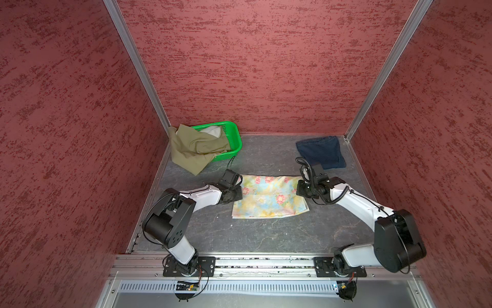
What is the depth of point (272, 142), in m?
1.208
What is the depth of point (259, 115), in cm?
115.3
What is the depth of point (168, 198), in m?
0.494
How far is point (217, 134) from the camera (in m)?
1.169
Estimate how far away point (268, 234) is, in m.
0.840
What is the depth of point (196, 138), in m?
1.165
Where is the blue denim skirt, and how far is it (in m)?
(330, 151), 1.110 m
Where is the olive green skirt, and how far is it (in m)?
(192, 149), 1.141 m
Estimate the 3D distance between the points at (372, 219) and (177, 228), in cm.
50.0
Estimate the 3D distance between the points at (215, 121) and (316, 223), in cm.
81.4
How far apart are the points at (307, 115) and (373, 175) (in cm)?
50.6
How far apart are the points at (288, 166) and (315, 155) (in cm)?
17.3
